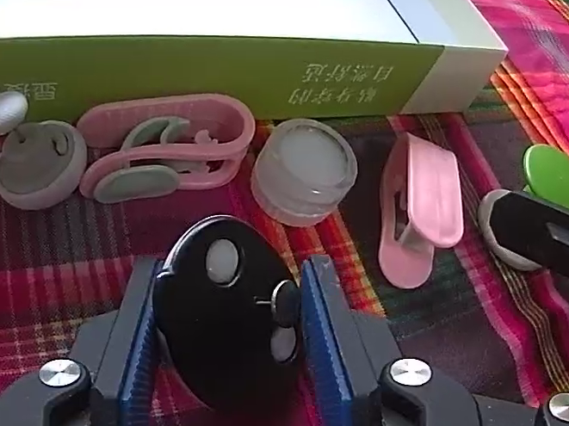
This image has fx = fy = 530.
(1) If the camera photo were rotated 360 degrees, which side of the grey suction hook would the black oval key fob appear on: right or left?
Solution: Right.
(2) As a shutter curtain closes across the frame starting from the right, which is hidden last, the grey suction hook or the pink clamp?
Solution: The grey suction hook.
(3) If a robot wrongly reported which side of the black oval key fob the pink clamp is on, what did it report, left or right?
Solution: Left.
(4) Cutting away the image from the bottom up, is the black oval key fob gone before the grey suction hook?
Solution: Yes.
